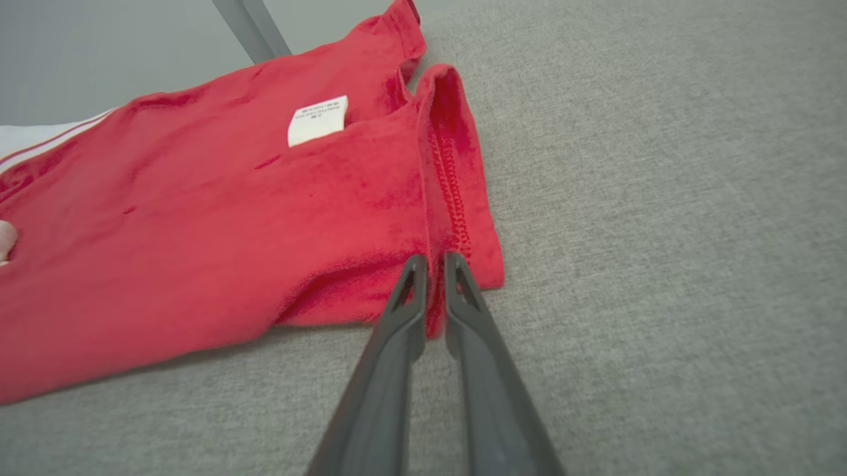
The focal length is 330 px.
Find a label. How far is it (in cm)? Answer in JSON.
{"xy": [319, 118], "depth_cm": 15.1}
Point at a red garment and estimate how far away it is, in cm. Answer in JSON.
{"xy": [210, 233], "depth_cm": 14.0}
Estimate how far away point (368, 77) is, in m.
0.183
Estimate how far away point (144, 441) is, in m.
0.110
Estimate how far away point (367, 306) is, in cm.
11.2
